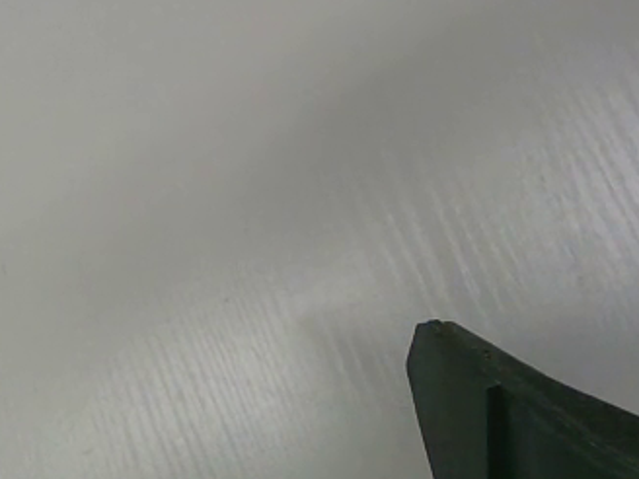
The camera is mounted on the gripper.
The spot at pixel <238, 121> is how far from the camera? Roughly is fine. Reply in plain English.
=> The camera is 25 cm from the spot at pixel <238, 121>.
What's the depth to the spot at pixel <484, 24>? Roughly is fine. Reply in plain English.
=> Depth: 23 cm.
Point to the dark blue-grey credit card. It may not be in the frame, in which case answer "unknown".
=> unknown
How far does the camera sit from the counter at <182, 65>? Roughly is fine. Reply in plain English. It may not be in the frame, in which case answer "unknown".
=> About 26 cm.
